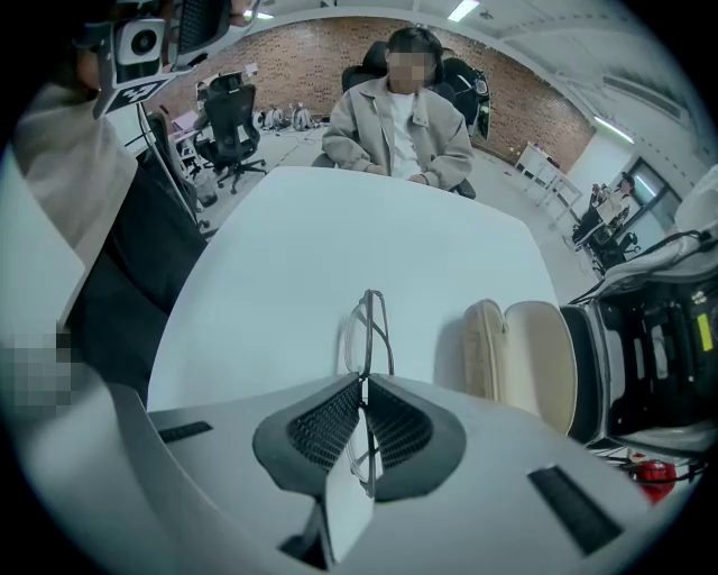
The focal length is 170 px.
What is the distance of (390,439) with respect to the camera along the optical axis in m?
0.076

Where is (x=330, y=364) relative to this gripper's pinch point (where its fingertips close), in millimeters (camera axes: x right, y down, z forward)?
(-24, 17, 44)

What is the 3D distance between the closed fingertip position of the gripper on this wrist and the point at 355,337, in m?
0.058

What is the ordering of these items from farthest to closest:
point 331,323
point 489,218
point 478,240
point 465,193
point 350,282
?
point 465,193, point 489,218, point 478,240, point 350,282, point 331,323

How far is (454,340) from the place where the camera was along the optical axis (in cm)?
17.0

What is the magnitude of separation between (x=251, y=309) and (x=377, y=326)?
0.138 metres

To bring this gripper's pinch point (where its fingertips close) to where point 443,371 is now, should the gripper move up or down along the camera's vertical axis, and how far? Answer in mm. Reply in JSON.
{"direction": "down", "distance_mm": 31}

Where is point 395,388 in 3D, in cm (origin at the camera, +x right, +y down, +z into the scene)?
(1.7, 5.4, 8.4)

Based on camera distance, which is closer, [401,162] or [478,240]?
[478,240]

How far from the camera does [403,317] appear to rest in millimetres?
178

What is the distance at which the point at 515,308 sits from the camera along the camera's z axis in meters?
0.163

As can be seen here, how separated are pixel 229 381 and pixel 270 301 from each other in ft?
0.309

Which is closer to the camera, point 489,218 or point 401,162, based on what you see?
point 489,218

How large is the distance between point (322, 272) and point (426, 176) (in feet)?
1.910

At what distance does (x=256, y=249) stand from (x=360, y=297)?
6.01 inches

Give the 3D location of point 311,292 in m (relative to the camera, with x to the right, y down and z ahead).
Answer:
(-0.057, 0.003, 0.181)

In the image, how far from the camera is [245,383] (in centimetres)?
13.2

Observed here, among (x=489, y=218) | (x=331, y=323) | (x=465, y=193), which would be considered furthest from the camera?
(x=465, y=193)

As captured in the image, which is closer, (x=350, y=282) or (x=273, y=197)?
(x=350, y=282)

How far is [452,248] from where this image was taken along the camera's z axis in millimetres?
231

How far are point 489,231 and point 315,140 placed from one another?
2.884m

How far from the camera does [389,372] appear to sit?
0.151 meters

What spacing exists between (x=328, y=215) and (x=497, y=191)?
3.035m

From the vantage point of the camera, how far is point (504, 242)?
257mm

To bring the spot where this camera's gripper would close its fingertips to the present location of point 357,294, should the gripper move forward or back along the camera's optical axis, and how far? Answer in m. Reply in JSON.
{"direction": "forward", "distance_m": 0.078}

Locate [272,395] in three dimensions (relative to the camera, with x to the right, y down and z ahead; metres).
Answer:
(-0.086, 0.099, 0.132)

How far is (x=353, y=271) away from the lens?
19.8 centimetres
